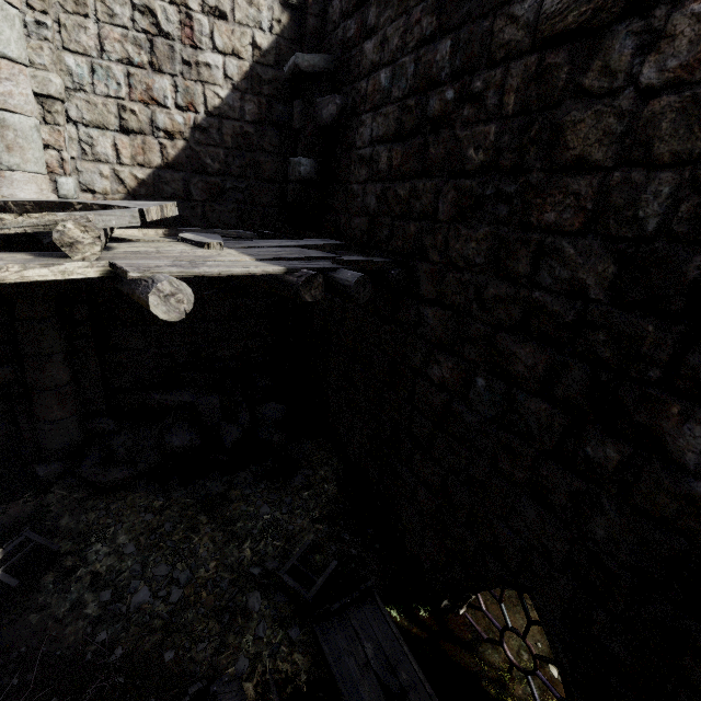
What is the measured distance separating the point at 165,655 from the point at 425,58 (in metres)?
7.65

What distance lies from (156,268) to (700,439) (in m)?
3.93

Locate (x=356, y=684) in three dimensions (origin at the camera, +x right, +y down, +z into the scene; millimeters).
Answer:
(68, 3762, 3953)

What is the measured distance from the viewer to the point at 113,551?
16.9 ft

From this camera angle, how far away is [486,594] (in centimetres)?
501

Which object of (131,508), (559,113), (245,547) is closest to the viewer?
(559,113)

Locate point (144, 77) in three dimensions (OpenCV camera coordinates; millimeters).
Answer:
(-3334, -4413, 5660)

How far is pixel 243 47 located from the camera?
6.12 meters

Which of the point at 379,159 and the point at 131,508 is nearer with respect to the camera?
the point at 379,159

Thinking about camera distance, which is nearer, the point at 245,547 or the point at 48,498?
the point at 245,547

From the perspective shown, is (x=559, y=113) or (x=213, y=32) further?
(x=213, y=32)

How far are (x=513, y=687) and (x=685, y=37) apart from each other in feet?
20.2

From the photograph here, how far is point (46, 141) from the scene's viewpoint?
5.18 metres

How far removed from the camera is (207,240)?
3.87 metres

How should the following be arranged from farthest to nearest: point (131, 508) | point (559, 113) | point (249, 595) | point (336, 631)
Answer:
1. point (131, 508)
2. point (249, 595)
3. point (336, 631)
4. point (559, 113)

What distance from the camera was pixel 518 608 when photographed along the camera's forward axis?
16.0 ft

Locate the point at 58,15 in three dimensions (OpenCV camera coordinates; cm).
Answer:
(-417, -478, 501)

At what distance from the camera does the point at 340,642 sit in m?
4.29

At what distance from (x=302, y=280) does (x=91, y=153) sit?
510 centimetres

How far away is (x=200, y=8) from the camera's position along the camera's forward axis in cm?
569

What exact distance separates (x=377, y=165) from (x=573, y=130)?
2.82 m

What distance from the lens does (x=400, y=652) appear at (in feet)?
14.0

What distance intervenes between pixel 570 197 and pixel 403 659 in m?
5.26
